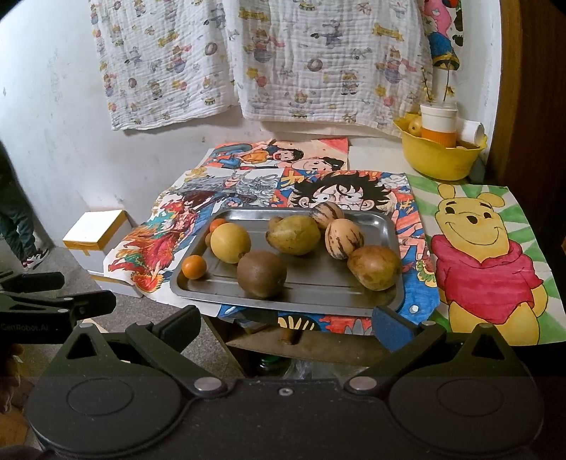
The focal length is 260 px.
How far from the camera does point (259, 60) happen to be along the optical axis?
496 mm

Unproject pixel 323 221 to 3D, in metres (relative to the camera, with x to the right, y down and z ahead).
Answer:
(0.052, -0.032, 0.370)

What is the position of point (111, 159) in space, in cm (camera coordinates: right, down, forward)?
(-70.1, -33.7, 85.7)

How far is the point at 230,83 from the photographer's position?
58.0 cm

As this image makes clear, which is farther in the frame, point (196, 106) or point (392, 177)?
point (196, 106)

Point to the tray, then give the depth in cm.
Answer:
(318, 297), 31.0 cm

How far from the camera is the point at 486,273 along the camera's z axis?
0.30 m

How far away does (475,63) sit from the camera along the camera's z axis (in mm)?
392

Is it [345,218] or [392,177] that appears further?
[392,177]

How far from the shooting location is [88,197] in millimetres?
1052

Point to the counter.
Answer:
[374, 151]

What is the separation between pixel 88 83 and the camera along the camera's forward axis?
622mm

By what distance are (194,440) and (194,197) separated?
0.51 meters

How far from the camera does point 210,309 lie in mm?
316

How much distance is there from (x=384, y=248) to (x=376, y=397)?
25.9cm

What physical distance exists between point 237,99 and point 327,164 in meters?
0.30

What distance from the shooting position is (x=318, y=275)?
339mm

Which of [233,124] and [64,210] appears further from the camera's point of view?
[64,210]

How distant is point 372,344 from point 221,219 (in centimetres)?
42.6
